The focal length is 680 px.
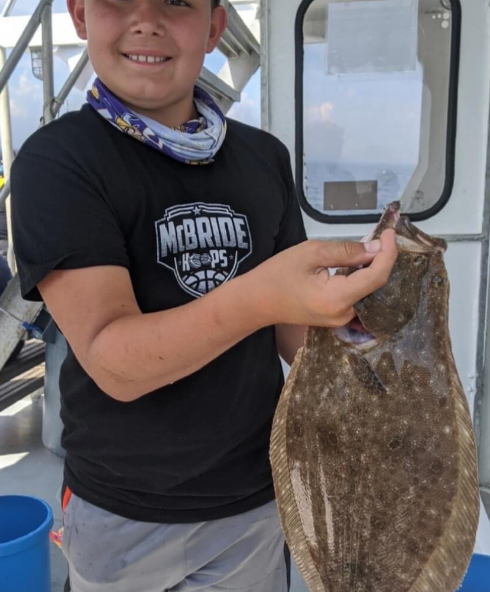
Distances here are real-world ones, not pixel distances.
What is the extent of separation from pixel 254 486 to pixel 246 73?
4.90 meters

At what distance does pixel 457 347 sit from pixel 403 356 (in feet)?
8.24

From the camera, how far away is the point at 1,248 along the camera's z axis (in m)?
8.27

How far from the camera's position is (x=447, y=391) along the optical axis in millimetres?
1362

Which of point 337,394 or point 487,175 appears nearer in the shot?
point 337,394

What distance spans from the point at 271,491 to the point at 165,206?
2.59 ft

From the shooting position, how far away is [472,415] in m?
3.67

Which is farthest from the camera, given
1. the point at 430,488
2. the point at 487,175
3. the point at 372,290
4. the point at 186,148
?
the point at 487,175

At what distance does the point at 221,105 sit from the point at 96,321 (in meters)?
4.31

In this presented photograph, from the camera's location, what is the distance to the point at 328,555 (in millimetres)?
1462

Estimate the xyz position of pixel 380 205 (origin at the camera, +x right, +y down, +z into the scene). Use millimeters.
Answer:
(728, -489, 3694)

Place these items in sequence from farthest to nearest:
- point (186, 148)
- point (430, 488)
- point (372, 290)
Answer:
point (186, 148) > point (430, 488) > point (372, 290)

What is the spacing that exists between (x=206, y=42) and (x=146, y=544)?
1.24 meters

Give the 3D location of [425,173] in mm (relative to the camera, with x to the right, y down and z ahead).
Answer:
(954, -645, 3635)

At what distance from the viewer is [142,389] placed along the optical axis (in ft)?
4.30

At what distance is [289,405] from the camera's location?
1417mm

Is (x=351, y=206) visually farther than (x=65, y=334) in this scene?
Yes

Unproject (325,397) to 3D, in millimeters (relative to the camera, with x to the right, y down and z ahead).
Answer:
(166, 210, 1403)

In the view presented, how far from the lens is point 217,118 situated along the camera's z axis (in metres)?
1.80

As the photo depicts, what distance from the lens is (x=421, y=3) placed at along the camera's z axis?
11.5 ft

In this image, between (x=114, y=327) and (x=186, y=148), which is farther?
(x=186, y=148)

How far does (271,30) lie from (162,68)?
7.25 ft

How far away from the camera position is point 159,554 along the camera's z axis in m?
1.64
